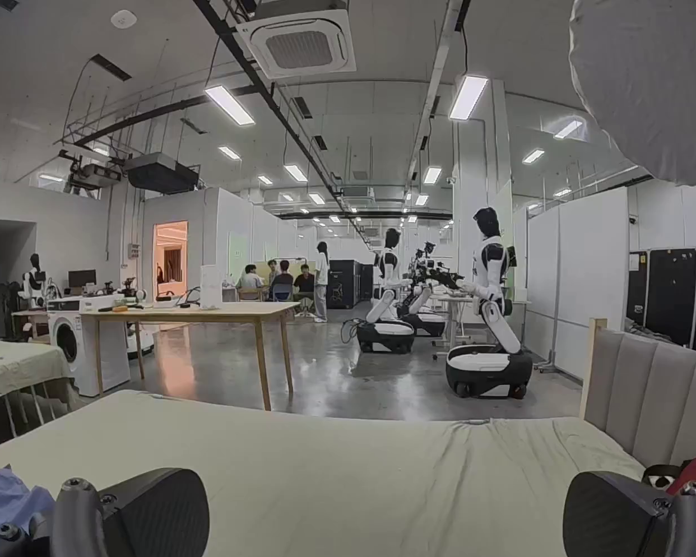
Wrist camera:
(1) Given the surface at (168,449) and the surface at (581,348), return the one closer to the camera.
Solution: The surface at (168,449)
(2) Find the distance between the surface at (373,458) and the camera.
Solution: 0.79 m
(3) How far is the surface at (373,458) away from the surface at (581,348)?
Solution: 2.63 m
